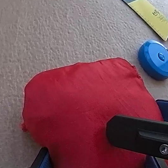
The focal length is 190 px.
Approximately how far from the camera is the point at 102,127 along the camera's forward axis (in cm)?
11.2

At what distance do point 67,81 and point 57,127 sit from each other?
0.029 m

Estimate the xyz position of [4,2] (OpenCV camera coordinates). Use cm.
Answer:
(-8.4, -8.7, 18.1)

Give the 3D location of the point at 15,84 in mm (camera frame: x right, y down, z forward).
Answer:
(-55, 0, 149)

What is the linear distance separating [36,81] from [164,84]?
155 mm

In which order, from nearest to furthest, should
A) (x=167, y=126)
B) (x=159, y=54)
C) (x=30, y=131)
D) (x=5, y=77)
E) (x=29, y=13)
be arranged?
(x=167, y=126)
(x=30, y=131)
(x=5, y=77)
(x=29, y=13)
(x=159, y=54)

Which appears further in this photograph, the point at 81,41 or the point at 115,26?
the point at 115,26

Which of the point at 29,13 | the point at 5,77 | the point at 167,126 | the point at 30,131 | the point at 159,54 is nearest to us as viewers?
the point at 167,126

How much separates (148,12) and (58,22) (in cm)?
14.6

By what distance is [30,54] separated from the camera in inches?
6.55

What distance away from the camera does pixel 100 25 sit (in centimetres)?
21.5

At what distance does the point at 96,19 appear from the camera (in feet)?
0.716

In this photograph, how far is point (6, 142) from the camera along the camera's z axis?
12.8 cm

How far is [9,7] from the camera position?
7.09 inches

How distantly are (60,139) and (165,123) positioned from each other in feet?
0.195

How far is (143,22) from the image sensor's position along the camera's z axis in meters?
0.254

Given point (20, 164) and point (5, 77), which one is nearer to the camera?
point (20, 164)

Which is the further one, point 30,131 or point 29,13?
point 29,13

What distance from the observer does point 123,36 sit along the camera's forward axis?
0.728ft

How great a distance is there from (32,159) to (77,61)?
0.097m

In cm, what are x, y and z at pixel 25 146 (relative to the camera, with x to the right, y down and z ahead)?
(-4.3, 4.4, 13.1)

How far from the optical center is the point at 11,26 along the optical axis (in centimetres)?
17.1
